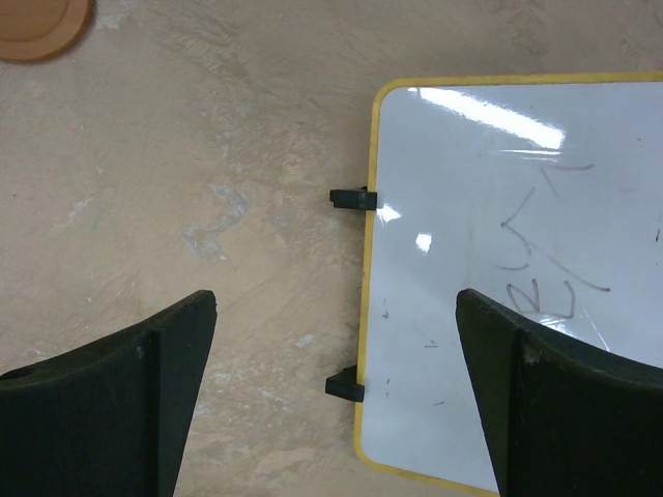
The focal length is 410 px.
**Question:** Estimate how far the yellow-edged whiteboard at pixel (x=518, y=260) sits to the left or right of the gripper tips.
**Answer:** 0.12 m right

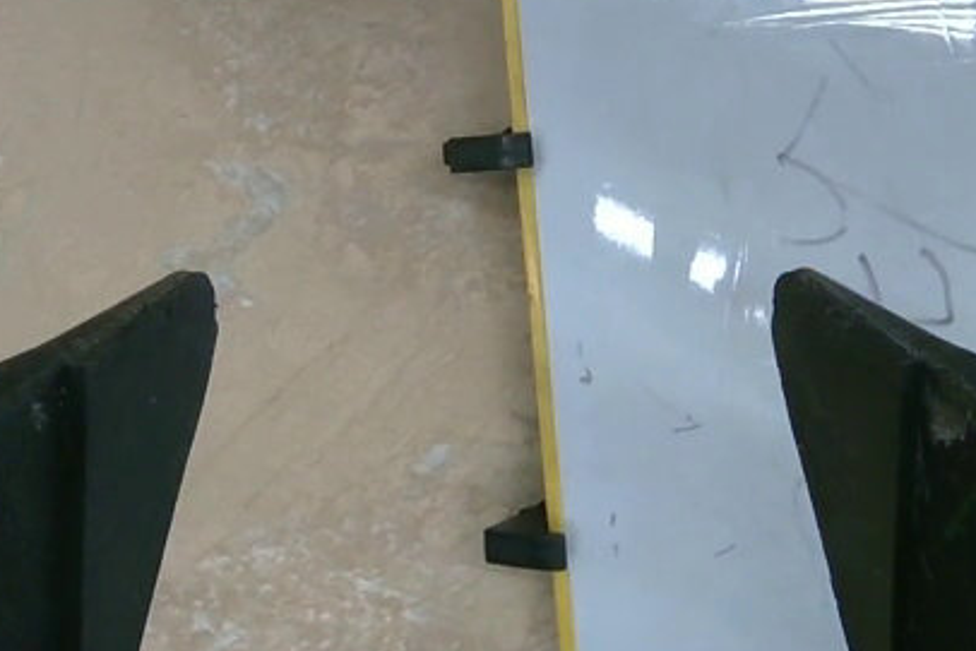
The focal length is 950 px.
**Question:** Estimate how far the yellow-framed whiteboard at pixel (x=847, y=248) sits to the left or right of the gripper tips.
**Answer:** 0.12 m right

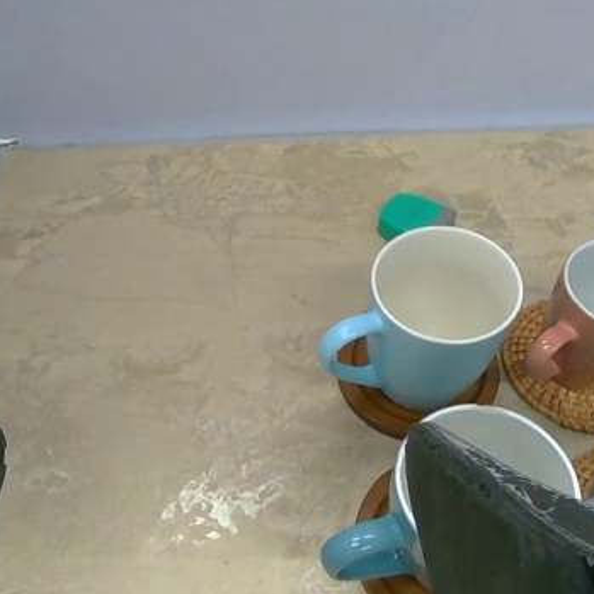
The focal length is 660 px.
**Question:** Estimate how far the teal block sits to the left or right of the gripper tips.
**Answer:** 0.15 m right

